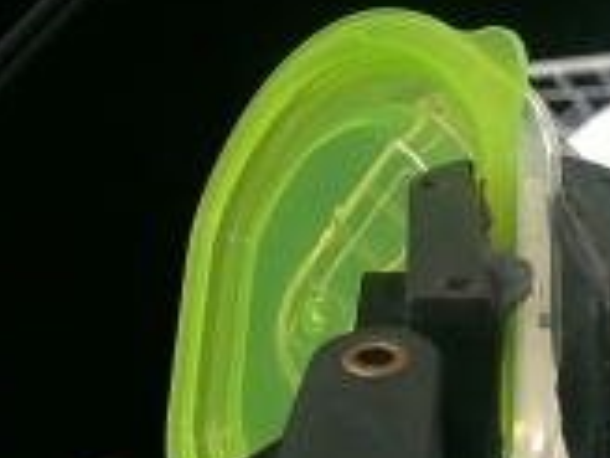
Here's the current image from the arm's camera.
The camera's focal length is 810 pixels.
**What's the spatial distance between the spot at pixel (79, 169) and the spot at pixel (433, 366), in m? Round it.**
About 1.08 m

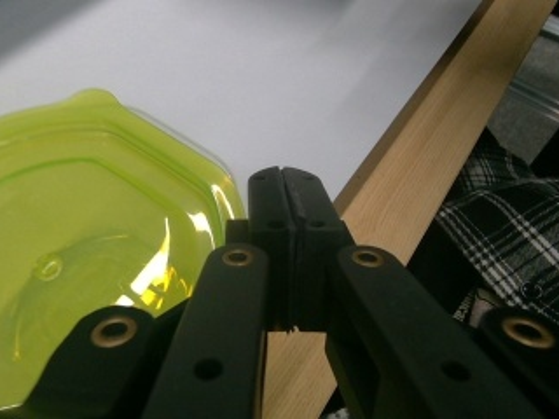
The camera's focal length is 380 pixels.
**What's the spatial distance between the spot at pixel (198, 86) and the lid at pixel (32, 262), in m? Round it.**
About 0.13 m

